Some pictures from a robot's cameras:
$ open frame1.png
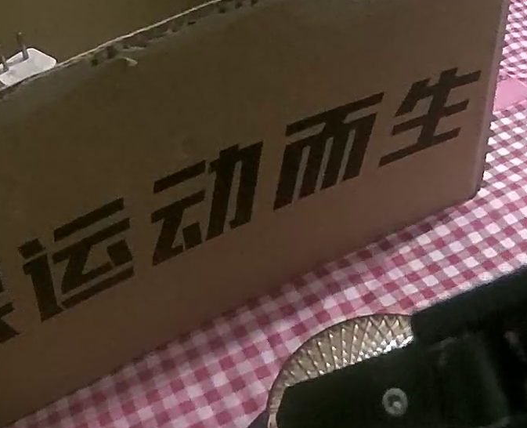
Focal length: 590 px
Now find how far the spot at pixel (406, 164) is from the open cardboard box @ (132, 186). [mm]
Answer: Around 94 millimetres, point to point.
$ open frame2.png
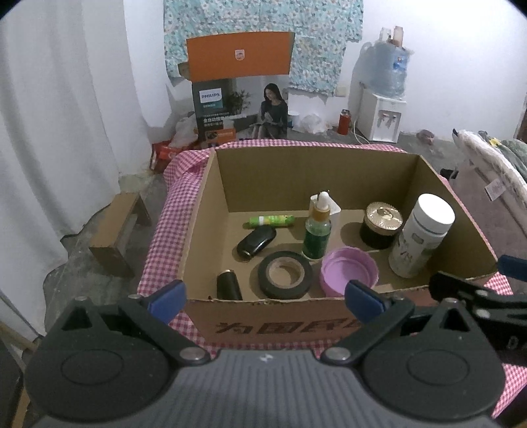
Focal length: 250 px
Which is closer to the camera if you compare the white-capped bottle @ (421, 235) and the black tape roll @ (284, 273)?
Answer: Going with the white-capped bottle.
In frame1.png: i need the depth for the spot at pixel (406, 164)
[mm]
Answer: Depth: 196 millimetres.
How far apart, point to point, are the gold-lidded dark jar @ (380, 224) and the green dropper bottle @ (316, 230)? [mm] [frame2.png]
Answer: 99 millimetres
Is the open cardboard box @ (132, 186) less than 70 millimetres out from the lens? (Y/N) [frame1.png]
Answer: N.
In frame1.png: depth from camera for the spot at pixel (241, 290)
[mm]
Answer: Roughly 200 millimetres from the viewpoint.
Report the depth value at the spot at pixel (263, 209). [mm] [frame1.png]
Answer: Estimated at 180 millimetres.
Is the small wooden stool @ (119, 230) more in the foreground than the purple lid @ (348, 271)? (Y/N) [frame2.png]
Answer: N.
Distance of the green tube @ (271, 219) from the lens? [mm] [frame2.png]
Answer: Maybe 349 millimetres.
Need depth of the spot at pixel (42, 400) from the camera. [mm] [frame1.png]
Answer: Estimated at 186 millimetres.
